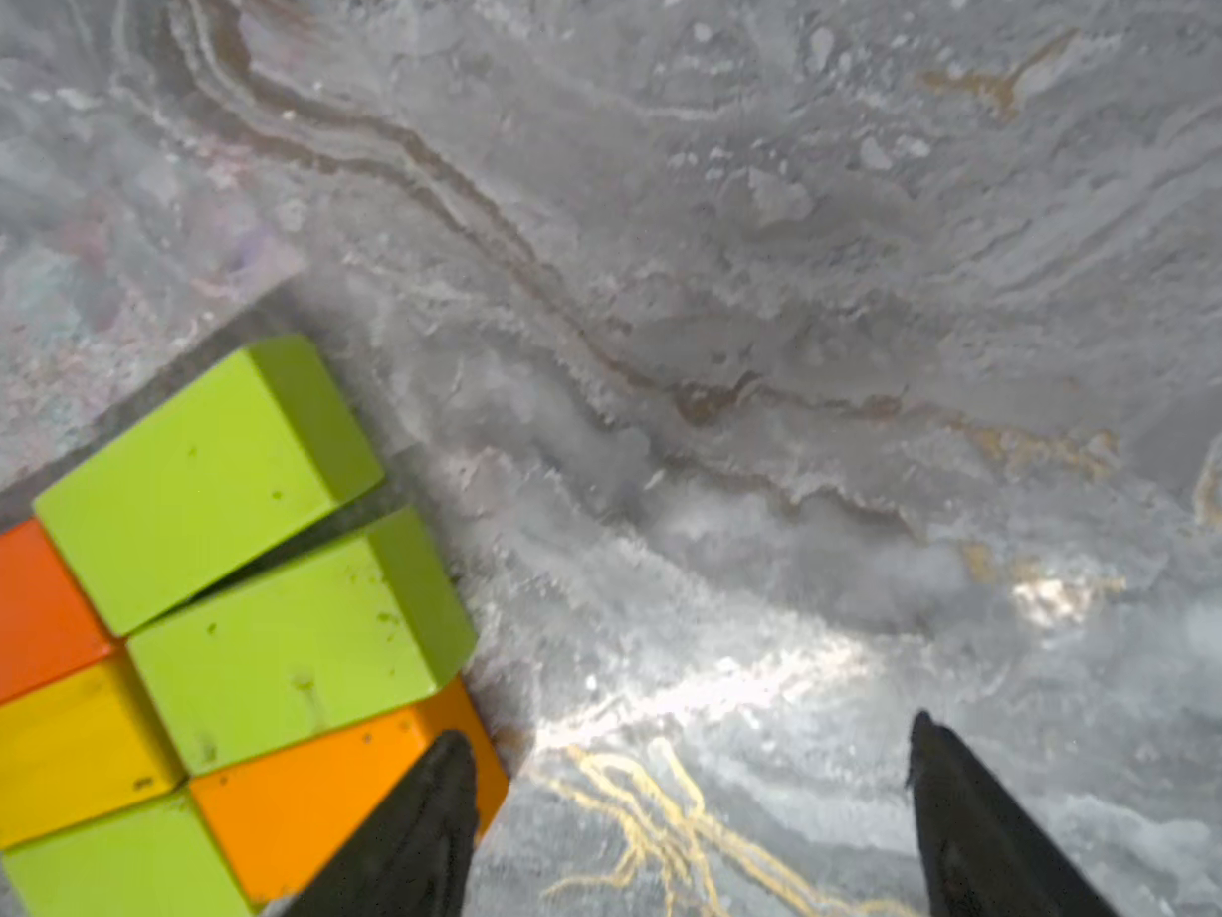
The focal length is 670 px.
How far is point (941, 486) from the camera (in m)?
0.111
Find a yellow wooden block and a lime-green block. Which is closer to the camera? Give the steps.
Yellow wooden block: pixel (62, 756), depth: about 13.9 cm
Lime-green block: pixel (247, 457), depth: about 11.6 cm
Depths: 11.6 < 13.9
Answer: lime-green block
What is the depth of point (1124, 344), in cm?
10.3
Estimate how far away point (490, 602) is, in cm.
13.1
